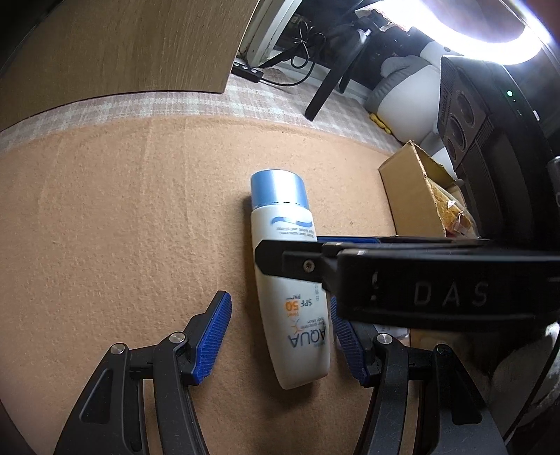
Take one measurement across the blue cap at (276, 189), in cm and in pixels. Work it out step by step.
True size ~ 3.5 cm
Edges: (251, 189), (305, 189)
Apparent size = 305 - 251 = 54 px
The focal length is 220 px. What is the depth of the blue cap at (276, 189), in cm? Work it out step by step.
Depth = focal length * true size / apparent size = 220 * 3.5 / 54 = 14.3 cm
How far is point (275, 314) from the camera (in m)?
0.116
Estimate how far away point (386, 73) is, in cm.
28.9
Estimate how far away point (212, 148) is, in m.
0.167
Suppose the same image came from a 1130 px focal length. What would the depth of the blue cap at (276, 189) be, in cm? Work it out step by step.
Depth = focal length * true size / apparent size = 1130 * 3.5 / 54 = 73.2 cm
